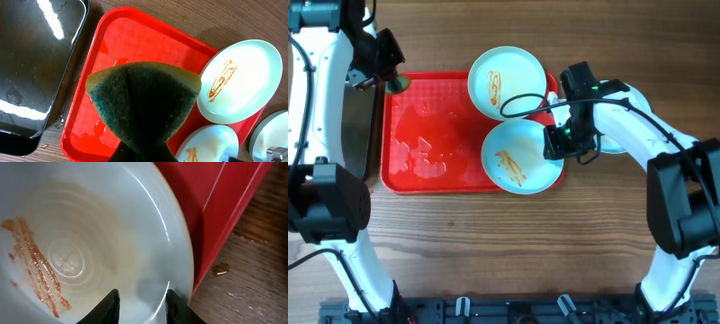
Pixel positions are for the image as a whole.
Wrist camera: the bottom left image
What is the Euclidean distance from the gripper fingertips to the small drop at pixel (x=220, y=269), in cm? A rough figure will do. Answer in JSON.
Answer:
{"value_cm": 5}
